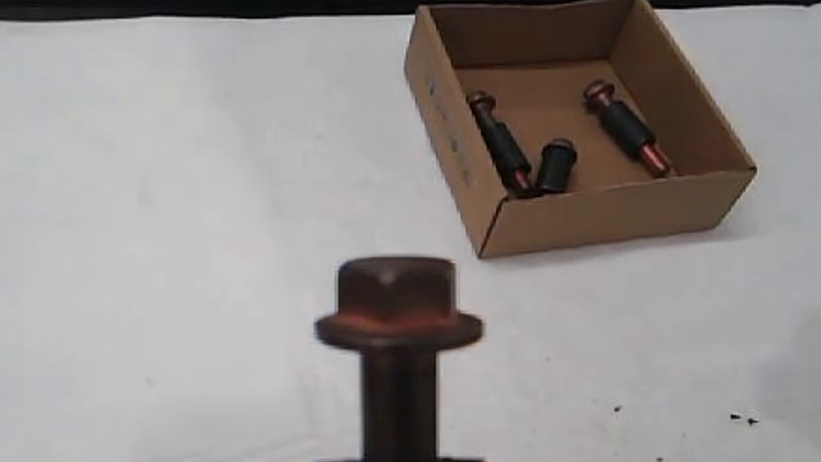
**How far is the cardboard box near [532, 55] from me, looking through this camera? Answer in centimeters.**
58.2 centimeters

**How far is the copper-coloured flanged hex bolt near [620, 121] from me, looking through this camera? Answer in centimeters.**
55.1 centimeters

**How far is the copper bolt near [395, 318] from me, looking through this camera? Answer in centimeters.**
10.3 centimeters

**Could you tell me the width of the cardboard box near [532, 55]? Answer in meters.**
0.159 meters

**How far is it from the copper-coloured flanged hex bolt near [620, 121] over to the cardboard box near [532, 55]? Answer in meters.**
0.073 meters

